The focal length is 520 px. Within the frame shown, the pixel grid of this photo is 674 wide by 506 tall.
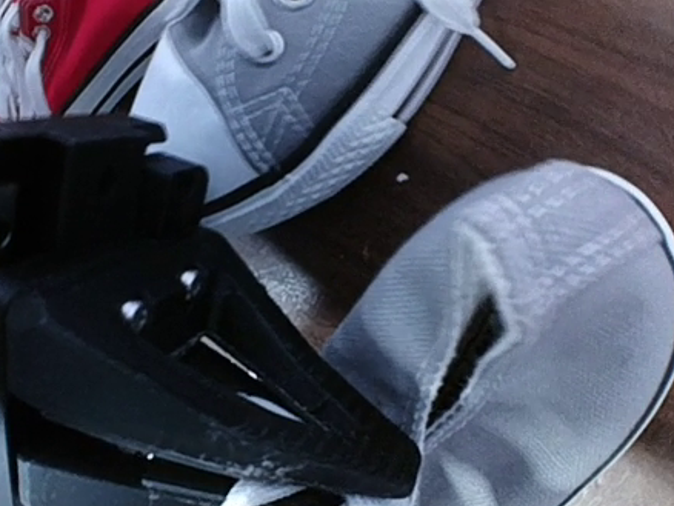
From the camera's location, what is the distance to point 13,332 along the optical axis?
7.6 centimetres

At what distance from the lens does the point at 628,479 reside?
11.3 cm

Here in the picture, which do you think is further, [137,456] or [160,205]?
[160,205]

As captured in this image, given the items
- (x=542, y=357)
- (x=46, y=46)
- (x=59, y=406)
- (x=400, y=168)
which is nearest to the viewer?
(x=59, y=406)

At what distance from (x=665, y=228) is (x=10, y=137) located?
0.14 metres

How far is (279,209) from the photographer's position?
14.8 cm

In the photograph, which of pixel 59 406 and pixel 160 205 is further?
pixel 160 205

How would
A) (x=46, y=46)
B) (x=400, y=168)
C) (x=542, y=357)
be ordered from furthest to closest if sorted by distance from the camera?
(x=46, y=46)
(x=400, y=168)
(x=542, y=357)

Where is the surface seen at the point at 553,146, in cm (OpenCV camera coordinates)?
(5.6, -2.7, 12.5)

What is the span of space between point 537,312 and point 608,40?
0.244ft

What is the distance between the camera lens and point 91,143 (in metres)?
0.09

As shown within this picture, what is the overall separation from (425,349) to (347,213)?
0.07 m

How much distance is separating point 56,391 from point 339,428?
0.177 ft

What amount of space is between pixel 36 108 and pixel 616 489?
0.28 m

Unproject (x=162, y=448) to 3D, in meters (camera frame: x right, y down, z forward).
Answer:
(-0.030, 0.035, 0.084)

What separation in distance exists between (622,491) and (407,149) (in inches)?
4.44

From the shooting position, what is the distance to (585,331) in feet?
0.33

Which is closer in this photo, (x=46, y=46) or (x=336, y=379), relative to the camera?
(x=336, y=379)

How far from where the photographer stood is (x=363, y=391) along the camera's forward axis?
0.11 metres

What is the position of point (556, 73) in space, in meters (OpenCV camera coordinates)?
(0.058, -0.046, 0.123)

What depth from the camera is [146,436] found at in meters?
0.08

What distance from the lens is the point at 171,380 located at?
84 mm

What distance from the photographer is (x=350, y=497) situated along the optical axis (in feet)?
0.31
